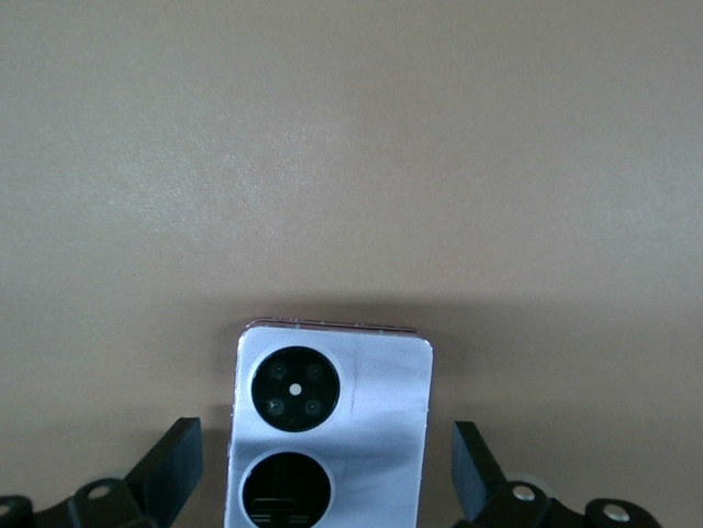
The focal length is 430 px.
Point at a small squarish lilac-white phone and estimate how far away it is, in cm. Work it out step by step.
Position in the image: (333, 396)
Edge pixels: (233, 422), (424, 435)
Size in pixels = √((424 − 233)² + (435 − 422)²) = 191 px
True size ≈ 6.6 cm
Distance from the camera = focal length × true size / size in pixels = 430 × 6.6 / 191 = 14.9 cm
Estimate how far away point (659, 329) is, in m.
0.193
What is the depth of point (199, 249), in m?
0.171
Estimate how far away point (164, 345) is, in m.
0.171
